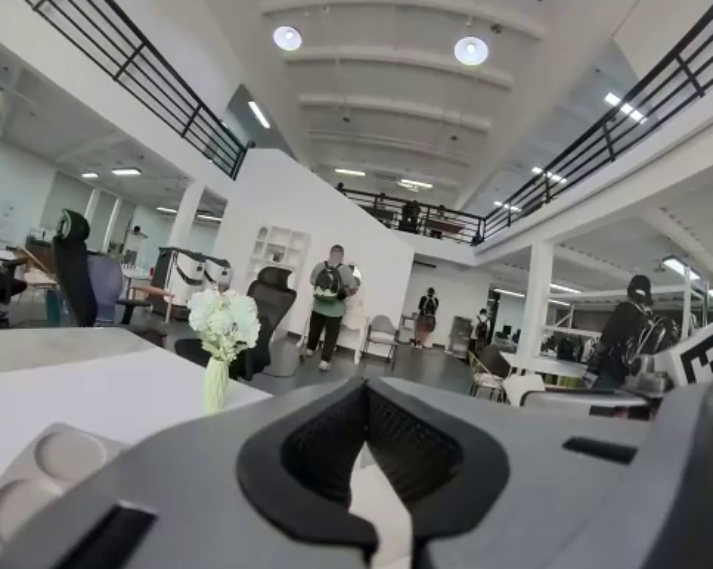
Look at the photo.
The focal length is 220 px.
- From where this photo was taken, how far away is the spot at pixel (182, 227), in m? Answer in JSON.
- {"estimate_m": 3.173}
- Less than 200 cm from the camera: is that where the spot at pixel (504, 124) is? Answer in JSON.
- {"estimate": false}
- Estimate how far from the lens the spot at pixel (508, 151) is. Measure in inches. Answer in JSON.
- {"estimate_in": 160.9}
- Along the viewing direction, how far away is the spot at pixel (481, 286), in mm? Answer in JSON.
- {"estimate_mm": 5058}
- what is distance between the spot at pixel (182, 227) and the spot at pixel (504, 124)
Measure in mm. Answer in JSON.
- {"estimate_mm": 7272}
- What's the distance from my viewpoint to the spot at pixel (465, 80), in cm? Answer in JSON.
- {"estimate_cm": 350.7}
